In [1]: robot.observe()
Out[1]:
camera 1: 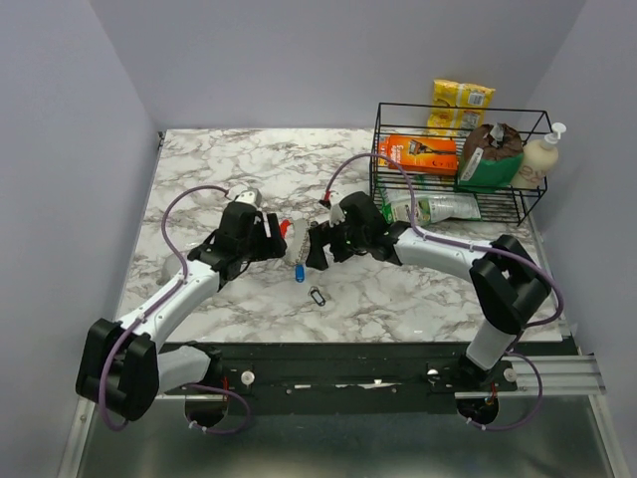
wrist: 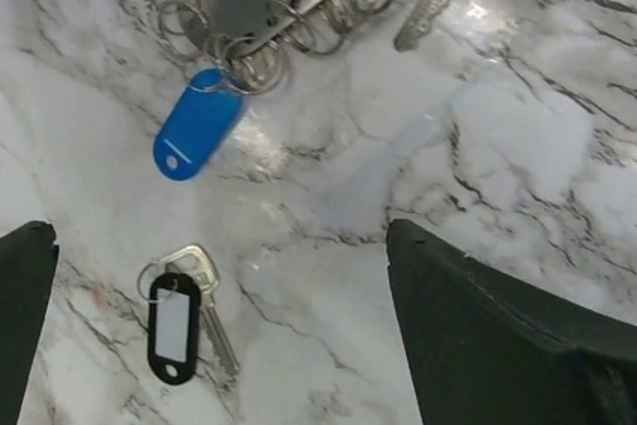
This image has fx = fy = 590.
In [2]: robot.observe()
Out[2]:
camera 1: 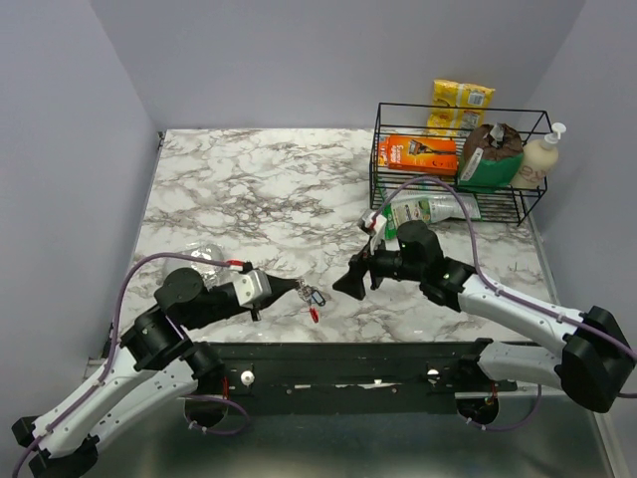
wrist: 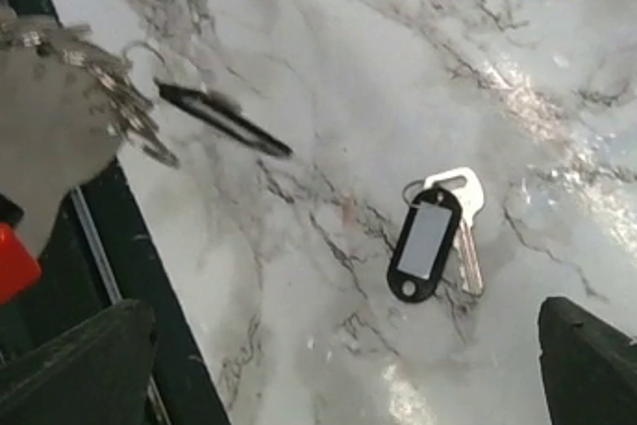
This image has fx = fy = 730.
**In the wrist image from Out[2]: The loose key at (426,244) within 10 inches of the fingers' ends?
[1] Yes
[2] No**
1

